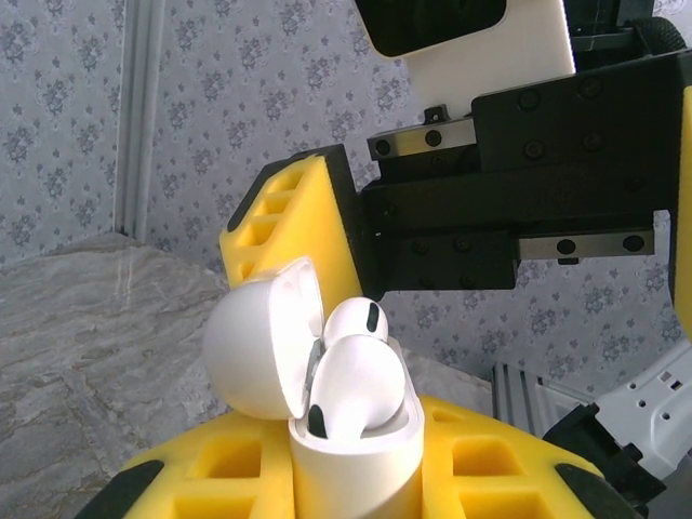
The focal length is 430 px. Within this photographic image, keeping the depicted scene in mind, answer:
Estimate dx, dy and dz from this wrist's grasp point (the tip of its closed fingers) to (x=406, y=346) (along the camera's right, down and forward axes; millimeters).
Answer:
(111, 123, 676)

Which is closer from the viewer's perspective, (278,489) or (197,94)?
(278,489)

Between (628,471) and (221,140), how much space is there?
719 mm

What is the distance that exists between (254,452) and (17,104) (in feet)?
2.27

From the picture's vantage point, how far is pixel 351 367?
0.219 ft

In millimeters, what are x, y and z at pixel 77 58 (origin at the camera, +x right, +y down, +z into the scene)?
(-396, -298, 624)

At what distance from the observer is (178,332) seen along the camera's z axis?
0.57 metres

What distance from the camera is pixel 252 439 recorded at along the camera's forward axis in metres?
0.07

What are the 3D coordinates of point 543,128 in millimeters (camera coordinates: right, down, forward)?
(54, -35, 114)

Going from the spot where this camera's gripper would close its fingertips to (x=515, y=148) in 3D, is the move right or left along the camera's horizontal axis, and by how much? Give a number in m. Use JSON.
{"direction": "right", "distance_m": 0.046}

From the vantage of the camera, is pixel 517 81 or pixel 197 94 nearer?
pixel 517 81

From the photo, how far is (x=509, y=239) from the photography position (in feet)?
0.43

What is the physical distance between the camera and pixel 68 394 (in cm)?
43.5

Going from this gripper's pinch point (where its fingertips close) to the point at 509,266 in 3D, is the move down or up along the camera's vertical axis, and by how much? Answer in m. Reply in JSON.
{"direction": "up", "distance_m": 0.032}

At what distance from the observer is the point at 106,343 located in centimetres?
51.6

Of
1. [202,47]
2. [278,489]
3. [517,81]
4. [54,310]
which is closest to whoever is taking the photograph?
[278,489]

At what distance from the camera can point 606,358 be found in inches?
26.81

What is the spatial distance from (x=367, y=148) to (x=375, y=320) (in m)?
0.64

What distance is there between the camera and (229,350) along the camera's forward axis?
2.54 inches

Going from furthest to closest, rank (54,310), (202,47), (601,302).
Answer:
1. (202,47)
2. (601,302)
3. (54,310)

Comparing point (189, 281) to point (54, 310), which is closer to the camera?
point (54, 310)

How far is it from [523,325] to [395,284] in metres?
0.62

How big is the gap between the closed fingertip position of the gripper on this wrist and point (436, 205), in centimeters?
7.3

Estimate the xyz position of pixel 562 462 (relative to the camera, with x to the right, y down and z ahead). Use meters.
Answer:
(0.033, 0.030, 0.063)

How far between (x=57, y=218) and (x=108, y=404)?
1.311 feet

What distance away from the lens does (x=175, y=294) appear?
652 mm

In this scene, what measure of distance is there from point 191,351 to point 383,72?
19.30 inches
